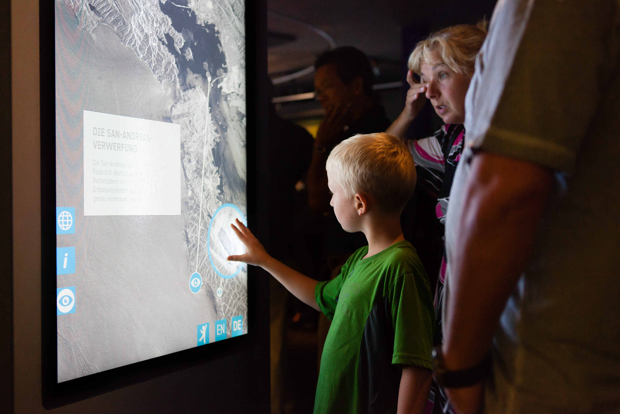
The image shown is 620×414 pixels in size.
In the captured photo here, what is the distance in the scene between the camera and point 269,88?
1810 millimetres

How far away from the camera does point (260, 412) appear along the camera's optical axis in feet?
4.05

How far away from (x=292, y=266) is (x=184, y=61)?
0.98 m

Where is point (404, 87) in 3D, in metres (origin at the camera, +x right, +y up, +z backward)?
(0.32, 0.41, -1.50)

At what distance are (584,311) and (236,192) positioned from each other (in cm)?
85

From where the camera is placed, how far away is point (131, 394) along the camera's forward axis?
89cm

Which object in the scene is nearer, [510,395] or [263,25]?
[510,395]

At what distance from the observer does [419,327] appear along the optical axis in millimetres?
910

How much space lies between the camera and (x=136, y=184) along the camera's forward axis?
897 mm

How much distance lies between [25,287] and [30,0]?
1.57 ft

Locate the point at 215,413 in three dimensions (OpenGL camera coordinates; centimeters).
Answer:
(-24, -52, -110)

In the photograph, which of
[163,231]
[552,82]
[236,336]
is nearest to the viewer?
[552,82]

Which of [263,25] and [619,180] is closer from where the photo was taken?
[619,180]

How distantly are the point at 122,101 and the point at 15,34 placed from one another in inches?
8.2

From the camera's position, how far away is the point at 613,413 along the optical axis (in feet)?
1.55

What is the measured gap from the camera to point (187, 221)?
100 centimetres

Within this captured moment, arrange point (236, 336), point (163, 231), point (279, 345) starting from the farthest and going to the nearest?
point (279, 345) > point (236, 336) > point (163, 231)

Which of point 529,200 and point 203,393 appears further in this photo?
point 203,393

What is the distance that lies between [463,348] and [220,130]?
0.80 m

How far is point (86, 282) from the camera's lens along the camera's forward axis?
2.64ft

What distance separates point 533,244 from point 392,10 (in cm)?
128

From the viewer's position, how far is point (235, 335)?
44.8 inches

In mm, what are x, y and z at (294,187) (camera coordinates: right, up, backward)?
(-63, 81, -1785)
